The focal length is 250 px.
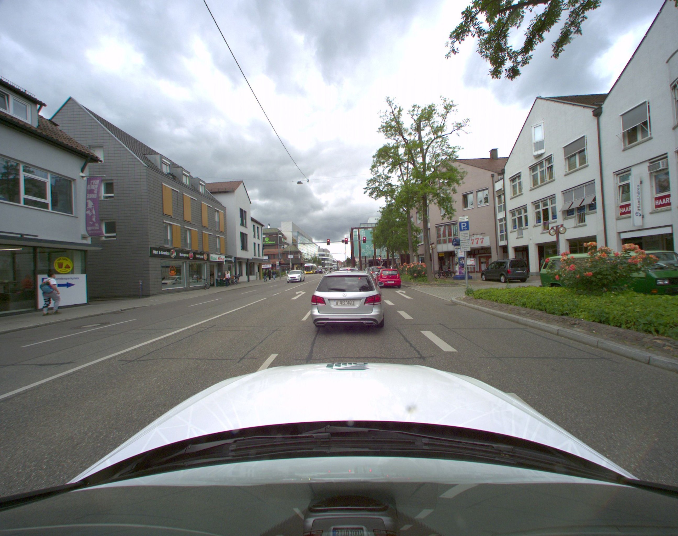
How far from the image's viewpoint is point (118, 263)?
17517 mm

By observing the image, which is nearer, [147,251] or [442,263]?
[147,251]

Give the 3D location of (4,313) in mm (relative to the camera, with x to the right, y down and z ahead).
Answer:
(-14174, 1935, 10594)

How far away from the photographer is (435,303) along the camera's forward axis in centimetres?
1054

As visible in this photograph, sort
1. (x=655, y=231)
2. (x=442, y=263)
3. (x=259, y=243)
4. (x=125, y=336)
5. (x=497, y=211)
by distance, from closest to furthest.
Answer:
(x=125, y=336) < (x=655, y=231) < (x=497, y=211) < (x=442, y=263) < (x=259, y=243)

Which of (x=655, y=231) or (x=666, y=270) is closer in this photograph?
(x=666, y=270)

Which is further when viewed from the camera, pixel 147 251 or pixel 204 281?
pixel 204 281

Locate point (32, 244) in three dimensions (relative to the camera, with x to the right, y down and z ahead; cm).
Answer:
(-1316, -94, 1074)

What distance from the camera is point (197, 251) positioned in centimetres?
2339

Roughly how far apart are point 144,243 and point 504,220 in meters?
35.0

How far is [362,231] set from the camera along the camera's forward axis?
73.3m

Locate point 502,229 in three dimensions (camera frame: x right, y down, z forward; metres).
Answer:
(18.99, -4.30, 30.31)

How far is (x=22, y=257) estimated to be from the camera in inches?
559

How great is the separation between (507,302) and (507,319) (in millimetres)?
1397

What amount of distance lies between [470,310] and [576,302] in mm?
3033

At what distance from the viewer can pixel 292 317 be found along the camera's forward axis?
310 inches

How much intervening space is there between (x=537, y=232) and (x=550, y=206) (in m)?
2.48

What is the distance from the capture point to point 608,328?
4908mm

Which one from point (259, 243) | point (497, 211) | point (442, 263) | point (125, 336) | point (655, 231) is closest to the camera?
point (125, 336)

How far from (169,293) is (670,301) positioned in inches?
964

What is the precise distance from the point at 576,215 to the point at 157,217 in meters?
31.5

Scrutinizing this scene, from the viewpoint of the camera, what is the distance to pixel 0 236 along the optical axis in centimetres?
934

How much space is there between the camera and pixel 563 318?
596 cm
